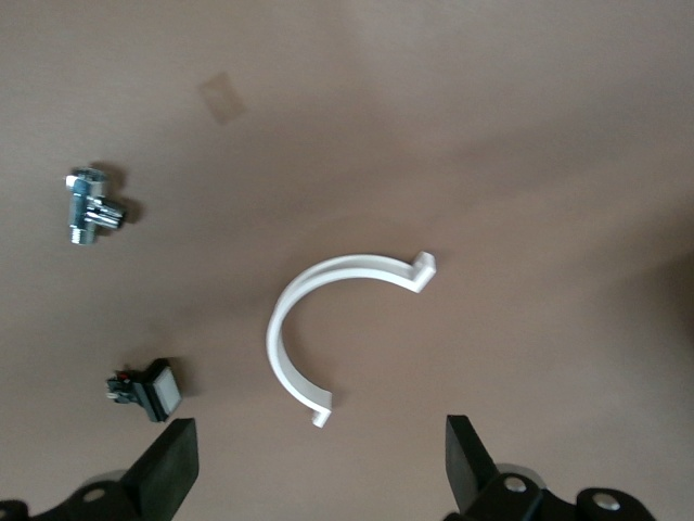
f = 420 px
### To center the gripper on the white curved clip at (x=274, y=330), go left or right?
Left.

### Along the gripper's pointing direction, would the white curved clip at (x=274, y=330) lie beyond a 30 cm advance? True or false?
False.

